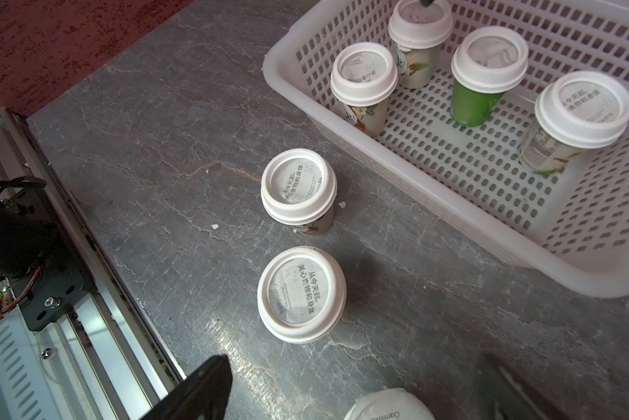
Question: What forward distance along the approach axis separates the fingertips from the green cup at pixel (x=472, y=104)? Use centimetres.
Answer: 25.2

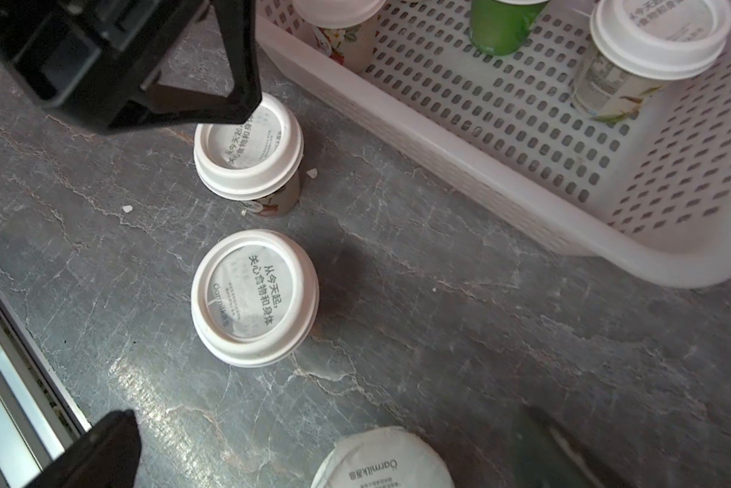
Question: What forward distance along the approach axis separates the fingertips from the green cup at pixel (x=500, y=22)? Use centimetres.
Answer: 26.9

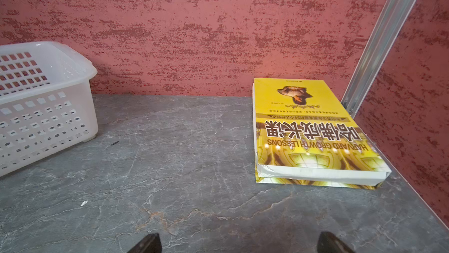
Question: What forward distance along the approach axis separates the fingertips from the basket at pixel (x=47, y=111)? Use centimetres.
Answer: 15.3

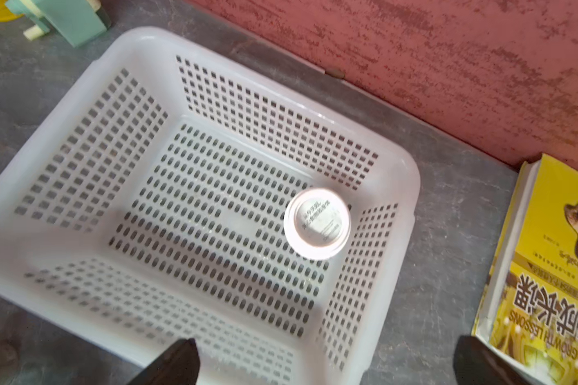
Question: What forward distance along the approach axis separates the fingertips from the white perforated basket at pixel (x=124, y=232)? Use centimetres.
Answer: 21.6

